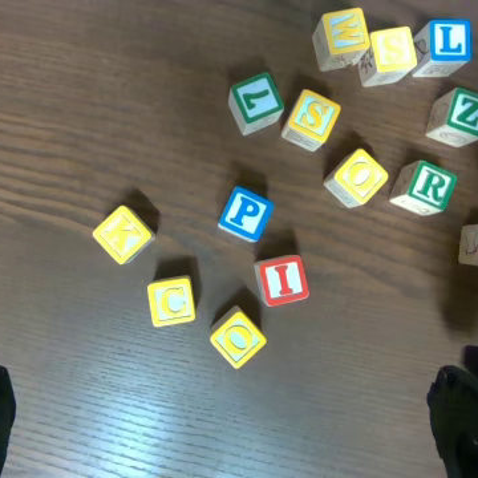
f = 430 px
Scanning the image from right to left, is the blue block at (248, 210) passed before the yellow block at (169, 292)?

yes

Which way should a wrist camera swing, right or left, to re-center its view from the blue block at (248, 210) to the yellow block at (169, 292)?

left

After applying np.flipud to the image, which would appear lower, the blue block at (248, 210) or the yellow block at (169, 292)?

the blue block

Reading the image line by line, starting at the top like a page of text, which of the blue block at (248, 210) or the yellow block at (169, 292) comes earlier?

the blue block

